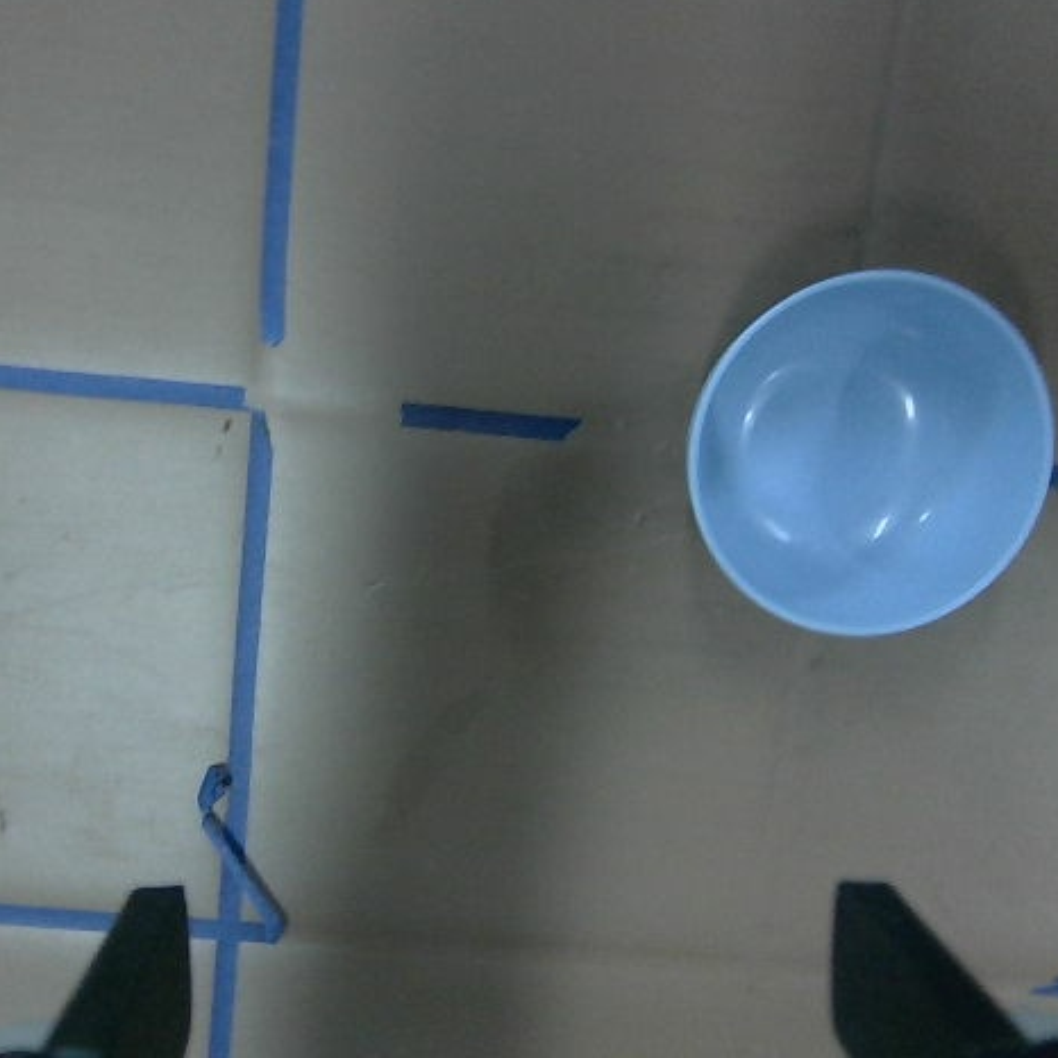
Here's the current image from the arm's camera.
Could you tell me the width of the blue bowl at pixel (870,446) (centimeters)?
approximately 13.5cm
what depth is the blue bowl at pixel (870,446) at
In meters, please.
approximately 0.436m
